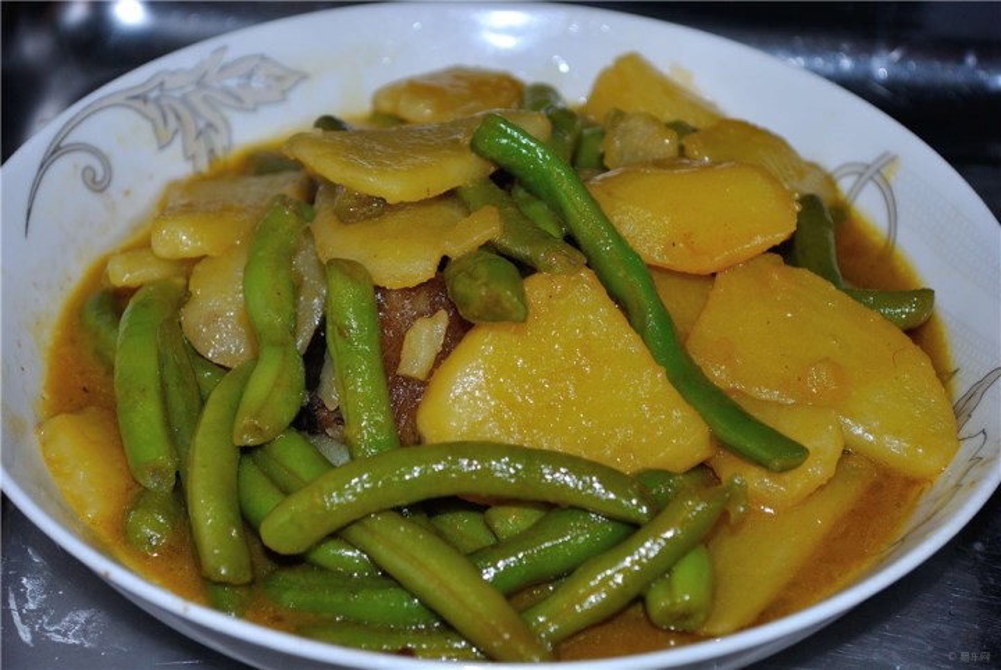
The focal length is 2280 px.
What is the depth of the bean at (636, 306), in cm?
44.3
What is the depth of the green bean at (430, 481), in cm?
41.1
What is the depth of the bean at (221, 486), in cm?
42.4
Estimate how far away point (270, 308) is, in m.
0.432
